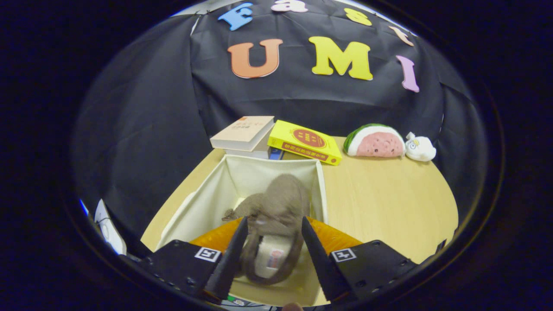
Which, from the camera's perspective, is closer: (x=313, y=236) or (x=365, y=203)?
(x=313, y=236)

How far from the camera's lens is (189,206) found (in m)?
0.160

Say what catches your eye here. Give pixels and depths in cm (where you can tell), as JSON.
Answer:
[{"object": "watermelon toy", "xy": [375, 141], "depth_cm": 45.5}, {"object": "open storage box", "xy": [208, 203], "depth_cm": 20.3}, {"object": "yellow book", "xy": [304, 142], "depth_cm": 47.2}, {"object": "tabletop", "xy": [380, 203], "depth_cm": 29.7}, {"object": "small white plush", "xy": [419, 147]}]

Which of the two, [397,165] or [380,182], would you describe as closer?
[380,182]

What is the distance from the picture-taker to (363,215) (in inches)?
10.83

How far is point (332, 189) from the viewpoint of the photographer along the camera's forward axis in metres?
0.372

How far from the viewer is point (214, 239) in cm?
8.5

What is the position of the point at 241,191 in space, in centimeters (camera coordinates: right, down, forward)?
(-9.1, 9.3, 31.0)

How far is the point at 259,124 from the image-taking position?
588 millimetres

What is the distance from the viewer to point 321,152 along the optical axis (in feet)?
1.486

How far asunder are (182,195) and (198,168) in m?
0.156

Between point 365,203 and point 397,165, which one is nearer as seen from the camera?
point 365,203

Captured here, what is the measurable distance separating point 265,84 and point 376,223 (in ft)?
2.820

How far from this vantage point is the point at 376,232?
22.0cm

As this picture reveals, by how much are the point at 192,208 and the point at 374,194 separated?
451 millimetres

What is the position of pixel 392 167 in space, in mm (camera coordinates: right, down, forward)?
(462, 50, 435)

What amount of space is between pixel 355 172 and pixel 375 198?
13.7 cm

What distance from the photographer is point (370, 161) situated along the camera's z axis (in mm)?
485
